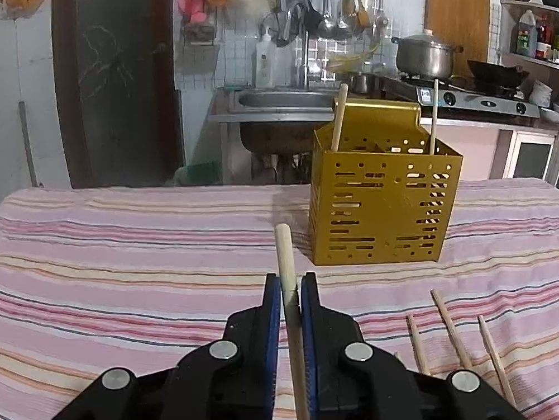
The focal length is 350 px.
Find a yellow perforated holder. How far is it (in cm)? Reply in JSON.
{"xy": [382, 201], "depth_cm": 34.3}
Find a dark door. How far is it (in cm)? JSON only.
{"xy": [116, 56], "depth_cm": 137.7}
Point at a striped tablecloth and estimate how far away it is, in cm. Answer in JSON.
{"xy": [94, 290], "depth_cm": 30.0}
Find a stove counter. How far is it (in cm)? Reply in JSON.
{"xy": [474, 100], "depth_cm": 119.3}
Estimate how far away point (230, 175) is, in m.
1.320
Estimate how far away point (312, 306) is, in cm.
9.9
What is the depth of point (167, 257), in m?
0.361
